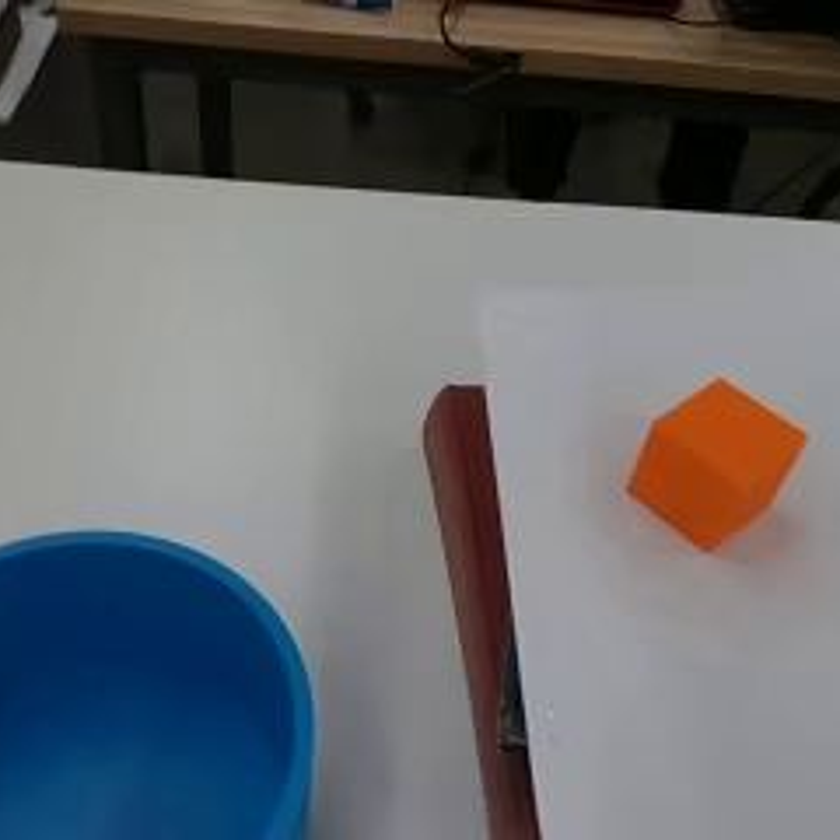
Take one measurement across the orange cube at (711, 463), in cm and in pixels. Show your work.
Actual size ≈ 5.6 cm
Edge pixels: (670, 526), (754, 401)
Size in the image = √((754 − 670)² + (526 − 401)²) = 151 px
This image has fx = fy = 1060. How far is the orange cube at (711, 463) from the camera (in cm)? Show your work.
Depth = focal length × actual size / size in the image = 1060 × 5.6 / 151 = 39.3 cm
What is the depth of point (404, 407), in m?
0.598
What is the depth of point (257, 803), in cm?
41.9
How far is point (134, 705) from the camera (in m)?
0.448
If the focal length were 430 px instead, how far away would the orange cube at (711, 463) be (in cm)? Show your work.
Depth = focal length × actual size / size in the image = 430 × 5.6 / 151 = 15.9 cm
